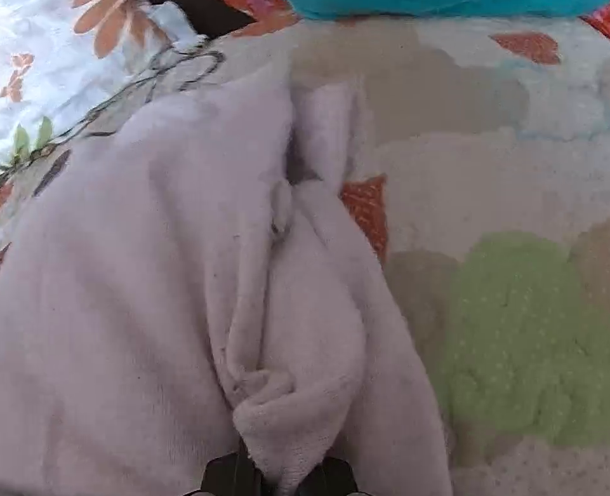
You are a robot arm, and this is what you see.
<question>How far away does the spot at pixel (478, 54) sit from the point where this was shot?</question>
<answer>about 251 millimeters</answer>
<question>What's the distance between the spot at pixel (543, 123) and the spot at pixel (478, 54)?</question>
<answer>about 94 millimeters</answer>
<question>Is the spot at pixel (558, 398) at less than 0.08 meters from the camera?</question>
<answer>no</answer>
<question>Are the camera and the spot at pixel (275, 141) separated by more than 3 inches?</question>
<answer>yes</answer>
